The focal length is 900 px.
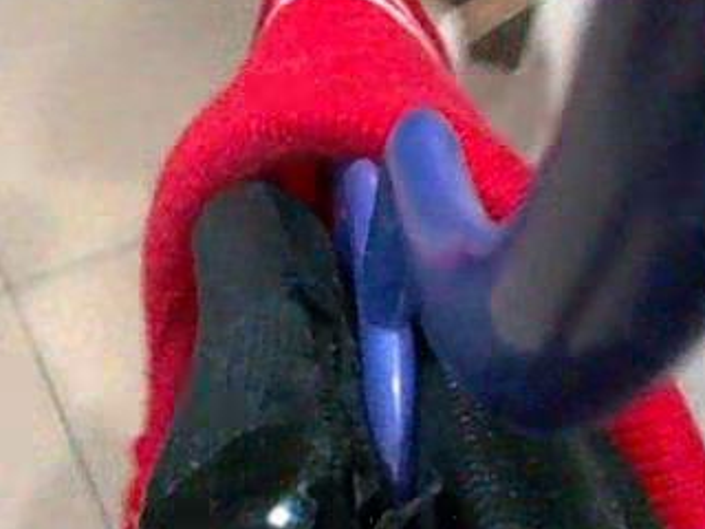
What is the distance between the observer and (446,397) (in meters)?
0.065

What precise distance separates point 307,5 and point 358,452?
0.091m

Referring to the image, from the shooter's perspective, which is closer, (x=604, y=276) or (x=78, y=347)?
(x=604, y=276)

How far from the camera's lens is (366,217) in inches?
3.22

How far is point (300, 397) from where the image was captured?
0.062 meters

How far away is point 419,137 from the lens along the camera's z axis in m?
0.071

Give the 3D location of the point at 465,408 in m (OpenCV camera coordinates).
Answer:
(0.008, 0.010, 0.064)

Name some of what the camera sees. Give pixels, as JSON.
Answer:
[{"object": "blue hanger", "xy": [410, 206]}]

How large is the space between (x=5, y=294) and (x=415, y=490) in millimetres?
952

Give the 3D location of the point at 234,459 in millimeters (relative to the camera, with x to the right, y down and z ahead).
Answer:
(-8, 13, 60)

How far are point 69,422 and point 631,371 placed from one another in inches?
34.42

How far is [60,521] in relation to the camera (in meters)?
0.816

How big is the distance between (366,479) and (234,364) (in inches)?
0.48

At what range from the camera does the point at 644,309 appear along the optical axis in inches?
2.27

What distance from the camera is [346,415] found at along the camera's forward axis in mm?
63

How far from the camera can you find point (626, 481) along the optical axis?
0.217 feet

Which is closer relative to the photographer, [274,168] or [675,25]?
[675,25]

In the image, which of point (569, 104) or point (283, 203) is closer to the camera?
point (569, 104)
